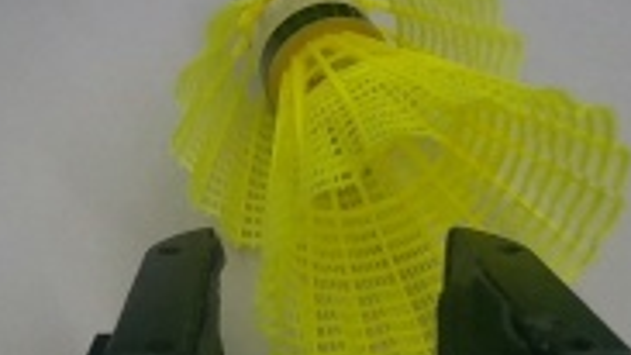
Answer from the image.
the surface at [349, 305] vs the surface at [149, 46] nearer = surface at [349, 305]
the surface at [370, 205]-the surface at [294, 149] closer to camera = surface at [294, 149]
the surface at [398, 115] depth (from camera) (cm) = 13.1
